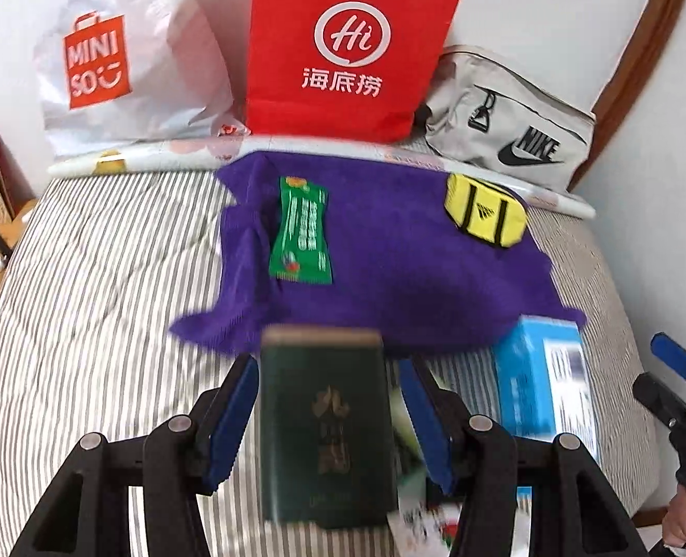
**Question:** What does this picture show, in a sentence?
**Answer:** A robot's gripper reaches over a striped surface holding a purple cloth, a few packages and several bags.

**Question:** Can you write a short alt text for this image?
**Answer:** Black and blue gripper fingers around a dark green box, with a purple cloth and assorted bags behind it.

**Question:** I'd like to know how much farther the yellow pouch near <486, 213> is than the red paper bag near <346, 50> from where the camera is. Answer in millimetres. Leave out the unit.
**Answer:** 64

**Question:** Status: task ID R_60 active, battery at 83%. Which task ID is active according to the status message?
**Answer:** The active task ID is R_60.

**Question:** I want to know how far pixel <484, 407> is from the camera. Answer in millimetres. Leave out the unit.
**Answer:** 256

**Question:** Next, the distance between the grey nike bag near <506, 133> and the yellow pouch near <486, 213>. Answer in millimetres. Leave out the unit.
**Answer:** 145

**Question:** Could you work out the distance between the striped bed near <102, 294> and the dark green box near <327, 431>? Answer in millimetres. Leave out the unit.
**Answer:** 230

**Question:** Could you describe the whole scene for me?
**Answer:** A purple cloth lies on a striped fabric surface, with a green packet and a small yellow Adidas item resting on it. Shopping bags, a Nike bag and a long roll sit along the back by the wall. In front, black gripper fingers with blue pads are on either side of a dark green box, with a blue and white box off to the right.

